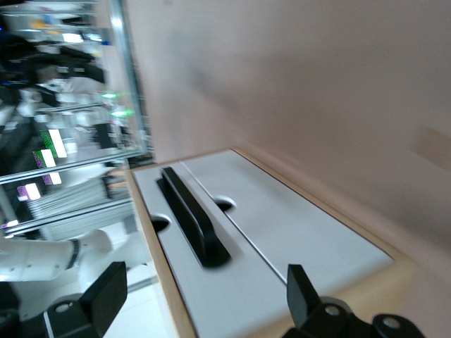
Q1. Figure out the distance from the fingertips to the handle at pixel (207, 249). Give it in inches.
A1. 3.1

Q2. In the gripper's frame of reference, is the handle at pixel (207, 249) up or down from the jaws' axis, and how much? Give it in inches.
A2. 0.8 down

